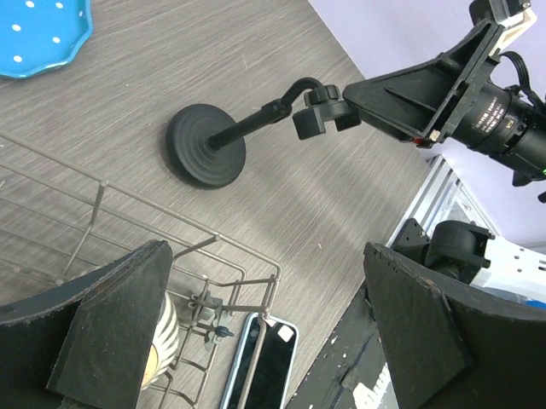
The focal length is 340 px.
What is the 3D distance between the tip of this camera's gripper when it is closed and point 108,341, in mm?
74

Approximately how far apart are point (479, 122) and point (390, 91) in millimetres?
87

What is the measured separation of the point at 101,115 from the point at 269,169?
0.229m

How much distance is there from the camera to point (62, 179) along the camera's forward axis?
0.358 metres

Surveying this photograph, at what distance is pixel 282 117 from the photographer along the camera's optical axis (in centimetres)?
34.3

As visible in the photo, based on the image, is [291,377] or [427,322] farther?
[291,377]

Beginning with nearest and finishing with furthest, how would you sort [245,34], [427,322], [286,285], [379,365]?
[427,322], [286,285], [379,365], [245,34]

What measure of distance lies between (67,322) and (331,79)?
0.629 m

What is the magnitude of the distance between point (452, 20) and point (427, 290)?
2.114 feet

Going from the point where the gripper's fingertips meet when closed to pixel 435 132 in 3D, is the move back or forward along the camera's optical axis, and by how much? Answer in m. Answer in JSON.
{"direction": "forward", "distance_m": 0.136}

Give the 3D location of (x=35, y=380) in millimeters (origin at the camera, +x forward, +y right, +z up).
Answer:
(65, -46, -34)

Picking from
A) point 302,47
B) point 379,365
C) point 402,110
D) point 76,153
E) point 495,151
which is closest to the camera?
point 402,110

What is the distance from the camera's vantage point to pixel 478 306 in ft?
0.245

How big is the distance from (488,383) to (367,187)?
0.548 m

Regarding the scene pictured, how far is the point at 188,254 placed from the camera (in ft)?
1.333

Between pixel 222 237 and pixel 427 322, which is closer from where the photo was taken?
pixel 427 322

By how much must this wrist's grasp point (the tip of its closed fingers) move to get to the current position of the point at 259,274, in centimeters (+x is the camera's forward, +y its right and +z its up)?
(29.7, -1.5, -7.3)

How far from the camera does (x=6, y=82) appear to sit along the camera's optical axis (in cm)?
35.4

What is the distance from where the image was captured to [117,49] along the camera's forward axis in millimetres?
426

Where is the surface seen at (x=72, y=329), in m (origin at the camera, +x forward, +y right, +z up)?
(0.075, -0.046, -0.028)

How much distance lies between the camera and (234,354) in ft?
1.317

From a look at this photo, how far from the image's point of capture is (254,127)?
1.203 feet

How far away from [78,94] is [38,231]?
6.54 inches

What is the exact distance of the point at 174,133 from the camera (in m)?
0.417

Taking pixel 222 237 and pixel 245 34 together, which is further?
pixel 245 34

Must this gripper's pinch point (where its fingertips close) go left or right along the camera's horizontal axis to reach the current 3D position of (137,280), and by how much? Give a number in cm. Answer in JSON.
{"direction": "left", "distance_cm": 4.2}

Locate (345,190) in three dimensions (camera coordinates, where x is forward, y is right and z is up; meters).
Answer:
(0.567, 0.121, 0.027)
